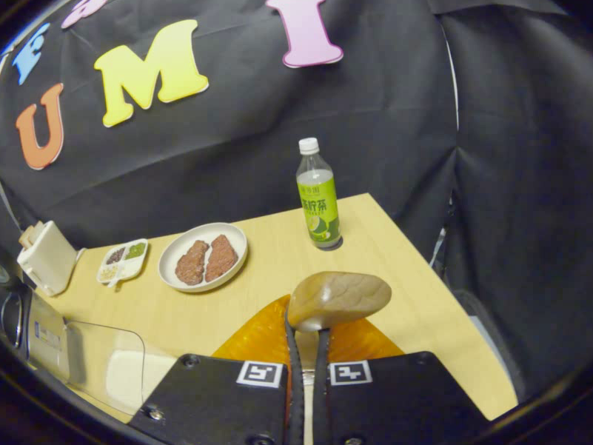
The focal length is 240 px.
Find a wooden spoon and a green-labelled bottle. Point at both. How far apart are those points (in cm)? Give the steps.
Wooden spoon: at (338, 299), depth ≈ 8.1 cm
Green-labelled bottle: at (318, 195), depth ≈ 36.9 cm
Offset across the image ≈ 5.6 cm
Depth offset = 36.9 − 8.1 = 28.8 cm
Total distance = √(offset across the image² + depth offset²) = √(5.6² + 28.8²) = 29.3 cm
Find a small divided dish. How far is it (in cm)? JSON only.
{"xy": [124, 261], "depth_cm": 46.9}
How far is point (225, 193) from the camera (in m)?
0.696
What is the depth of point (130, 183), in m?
0.605
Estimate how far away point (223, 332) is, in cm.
30.2
